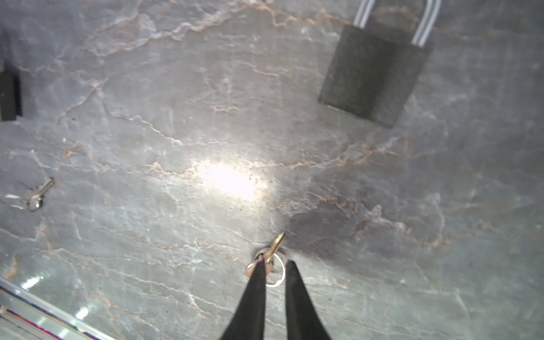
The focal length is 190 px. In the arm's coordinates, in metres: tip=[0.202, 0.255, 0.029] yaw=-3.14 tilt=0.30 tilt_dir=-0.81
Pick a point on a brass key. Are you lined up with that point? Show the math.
Brass key: at (270, 253)
Where the gripper would land: (279, 248)
Offset right in the image ~ -0.005 m
Offset up in the image ~ -0.004 m
Image right, in the arm's axes = (cos(yaw), sin(yaw)) = (cos(-3.14), sin(-3.14)) = (-1.000, -0.002)
Image up, in the arm's axes = (-sin(yaw), cos(yaw)) = (0.002, -1.000)
Move = offset right * image right + offset up * image up = -0.005 * (-1.000, -0.002) + (-0.004) * (0.002, -1.000) = (0.005, 0.004) m
Goal = tip + move = (0.202, 0.255) + (0.005, 0.004) = (0.207, 0.259) m
Distance to move = sqrt(0.005**2 + 0.004**2) = 0.006 m
Lined up (within 0.02 m)? 0.006 < 0.02, so yes
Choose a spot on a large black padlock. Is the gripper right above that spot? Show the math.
Large black padlock: at (374, 74)
Where the gripper would land: (279, 248)
Offset right in the image ~ 0.038 m
Offset up in the image ~ 0.085 m
Image right, in the arm's axes = (cos(yaw), sin(yaw)) = (cos(-3.14), sin(-3.14)) = (-1.000, -0.002)
Image up, in the arm's axes = (-sin(yaw), cos(yaw)) = (0.002, -1.000)
Move = offset right * image right + offset up * image up = 0.038 * (-1.000, -0.002) + 0.085 * (0.002, -1.000) = (-0.038, -0.085) m
Goal = tip + move = (0.202, 0.255) + (-0.038, -0.085) = (0.164, 0.170) m
Distance to move = sqrt((-0.038)**2 + (-0.085)**2) = 0.093 m
Lined up (within 0.02 m)? 0.093 >= 0.02, so no
